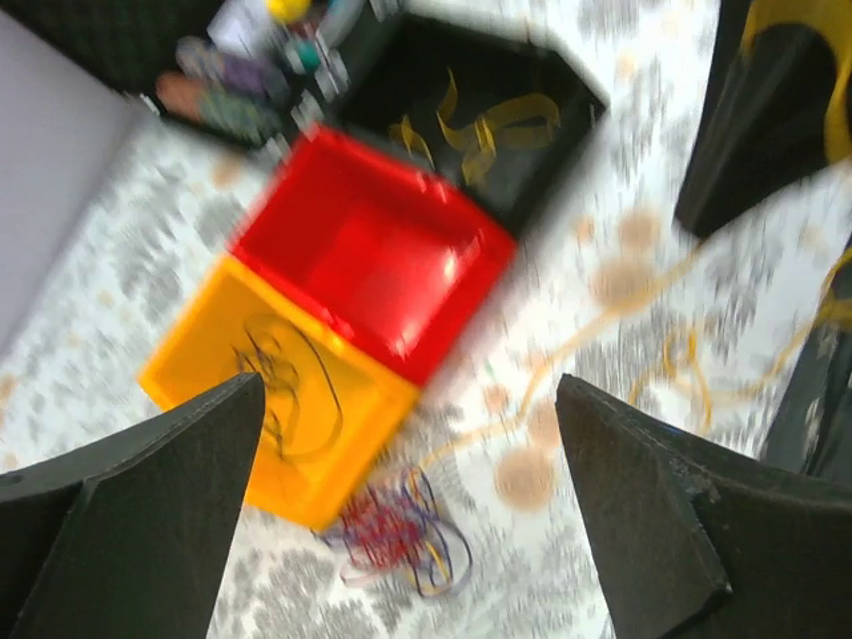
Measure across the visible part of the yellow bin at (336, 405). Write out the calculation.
True span: about 18.3 cm
Edges: (171, 330), (368, 470)
Apparent span = sqrt((368 - 171)^2 + (470 - 330)^2) = 242 px
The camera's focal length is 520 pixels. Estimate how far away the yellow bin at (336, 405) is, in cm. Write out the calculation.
Depth = focal length * true span / apparent span = 520 * 18.3 / 242 = 39.3 cm
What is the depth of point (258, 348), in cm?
44.0
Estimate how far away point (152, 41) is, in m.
0.560
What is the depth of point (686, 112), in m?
0.372
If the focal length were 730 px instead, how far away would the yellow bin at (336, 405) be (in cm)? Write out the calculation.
Depth = focal length * true span / apparent span = 730 * 18.3 / 242 = 55.2 cm
